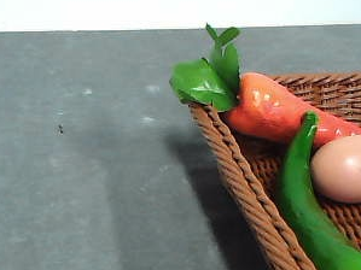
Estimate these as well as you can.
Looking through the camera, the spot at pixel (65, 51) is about 674 millimeters away.
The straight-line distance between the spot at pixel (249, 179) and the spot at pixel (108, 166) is 165 millimeters.
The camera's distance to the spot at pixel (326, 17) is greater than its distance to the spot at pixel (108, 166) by 394 millimeters.
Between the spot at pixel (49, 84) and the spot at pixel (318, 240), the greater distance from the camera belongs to the spot at pixel (49, 84).
